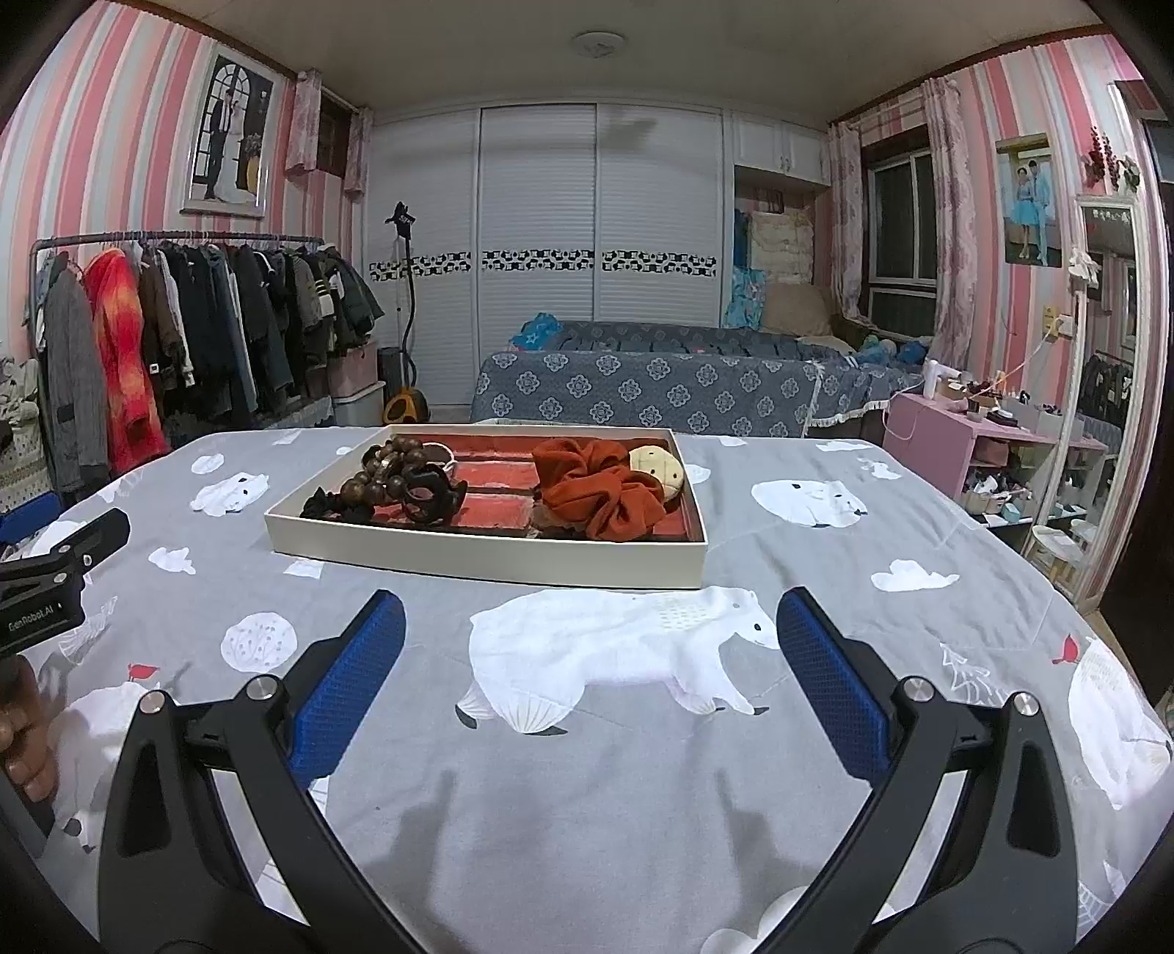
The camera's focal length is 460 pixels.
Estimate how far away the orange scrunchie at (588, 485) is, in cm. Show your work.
Actual size: about 8.2 cm
Edges: (541, 490), (662, 490)
Size in the image = 662 - 541 = 121 px
Distance = focal length * actual size / size in the image = 460 * 8.2 / 121 = 31.2 cm
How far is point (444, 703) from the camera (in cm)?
18.9
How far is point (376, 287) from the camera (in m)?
3.27
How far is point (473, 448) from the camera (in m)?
0.51
